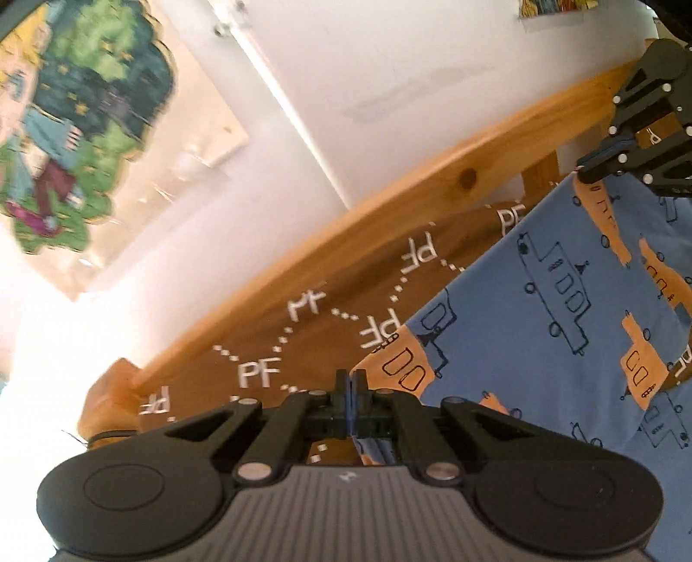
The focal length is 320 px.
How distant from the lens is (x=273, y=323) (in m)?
0.269

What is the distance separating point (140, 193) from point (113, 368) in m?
0.201

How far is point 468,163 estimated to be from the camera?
0.277 metres

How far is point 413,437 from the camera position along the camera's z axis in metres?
0.074

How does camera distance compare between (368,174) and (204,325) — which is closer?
(204,325)

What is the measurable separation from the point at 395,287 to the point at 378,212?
7.1 cm

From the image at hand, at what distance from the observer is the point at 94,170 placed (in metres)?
0.236

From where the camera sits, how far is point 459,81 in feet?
0.987

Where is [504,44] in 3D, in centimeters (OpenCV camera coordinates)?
(19.8, -33.0, 27.9)

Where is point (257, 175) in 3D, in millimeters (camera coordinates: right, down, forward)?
(-96, -131, 308)

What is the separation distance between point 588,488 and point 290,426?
0.242 feet

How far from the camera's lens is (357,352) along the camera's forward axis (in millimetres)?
245

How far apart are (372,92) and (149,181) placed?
251 millimetres

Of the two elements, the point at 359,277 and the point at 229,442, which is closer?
the point at 229,442

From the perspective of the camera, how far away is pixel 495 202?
0.303 m

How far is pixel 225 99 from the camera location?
0.252 meters

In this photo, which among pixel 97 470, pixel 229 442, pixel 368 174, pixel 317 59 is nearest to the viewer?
pixel 97 470

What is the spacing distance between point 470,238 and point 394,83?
0.189 m

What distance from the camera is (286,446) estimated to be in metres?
0.069

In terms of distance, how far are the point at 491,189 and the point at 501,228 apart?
0.049m

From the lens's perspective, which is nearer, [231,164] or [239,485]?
[239,485]

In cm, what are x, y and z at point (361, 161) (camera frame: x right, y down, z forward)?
(1.2, -15.3, 32.9)

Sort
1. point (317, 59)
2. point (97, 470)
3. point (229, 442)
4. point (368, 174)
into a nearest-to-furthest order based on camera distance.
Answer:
point (97, 470)
point (229, 442)
point (317, 59)
point (368, 174)
